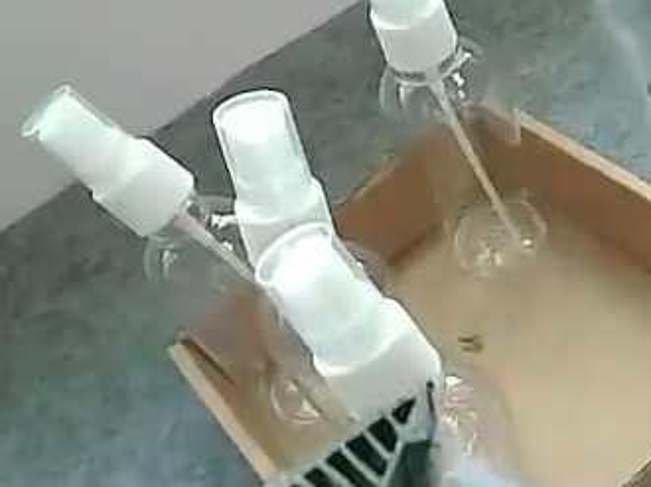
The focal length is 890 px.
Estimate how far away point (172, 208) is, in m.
0.24
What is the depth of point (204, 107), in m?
0.46
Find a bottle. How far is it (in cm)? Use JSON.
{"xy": [192, 261], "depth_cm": 26.2}
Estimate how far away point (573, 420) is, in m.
0.30
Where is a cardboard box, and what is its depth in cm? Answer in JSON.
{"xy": [604, 351], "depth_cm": 30.8}
